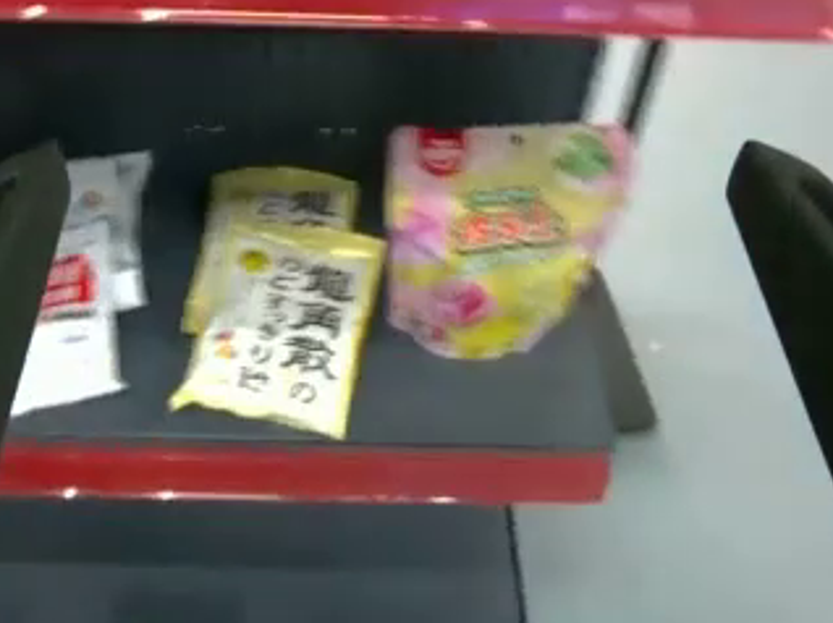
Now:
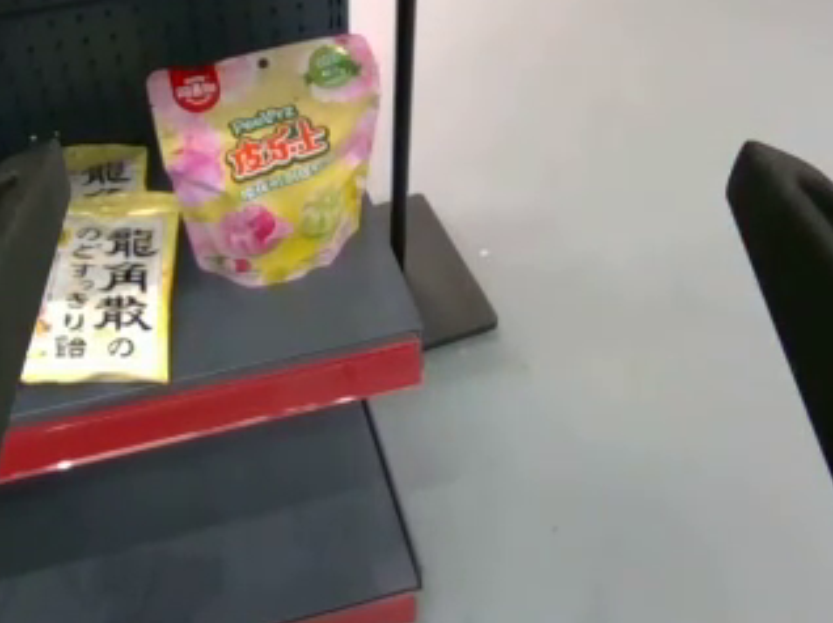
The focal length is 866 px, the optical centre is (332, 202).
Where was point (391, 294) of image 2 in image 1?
[588, 402]
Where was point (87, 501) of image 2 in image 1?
[214, 511]
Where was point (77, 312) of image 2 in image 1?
[265, 345]
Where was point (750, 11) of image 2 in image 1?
out of view
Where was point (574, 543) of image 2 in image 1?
out of view
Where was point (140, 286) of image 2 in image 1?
[331, 331]
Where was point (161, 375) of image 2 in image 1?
[337, 430]
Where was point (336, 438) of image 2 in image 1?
[472, 511]
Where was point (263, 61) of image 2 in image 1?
[516, 137]
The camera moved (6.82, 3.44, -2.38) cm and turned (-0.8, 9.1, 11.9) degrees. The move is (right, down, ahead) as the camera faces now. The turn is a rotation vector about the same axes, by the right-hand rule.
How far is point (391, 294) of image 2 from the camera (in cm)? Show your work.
Match in image 1: (588, 402)
Lens distortion: small
With the camera's turn undone = (588, 402) rotated by (0.8, -9.1, -11.9) degrees = (477, 341)
Disparity in x = 477 - 391 = 86 px
Pixels from centre = 477 - 332 = 145 px
Depth = (focal length * move right - pixels from centre * move ahead) / disparity = (866 * 6.82 - 145 * (-2.38)) / 86 = (5906.12 - (-345.1)) / 86 = 6251.22 / 86 = 72.7 cm
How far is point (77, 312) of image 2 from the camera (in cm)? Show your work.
Match in image 1: (265, 345)
Lens distortion: small
With the camera's turn undone = (265, 345) rotated by (0.8, -9.1, -11.9) degrees = (156, 361)
Disparity in x = 156 - 77 = 79 px
Pixels from centre = 156 - 332 = -176 px
Depth = (focal length * move right - pixels from centre * move ahead) / disparity = (866 * 6.82 - (-176) * (-2.38)) / 79 = (5906.12 - 418.88) / 79 = 5487.24 / 79 = 69.5 cm
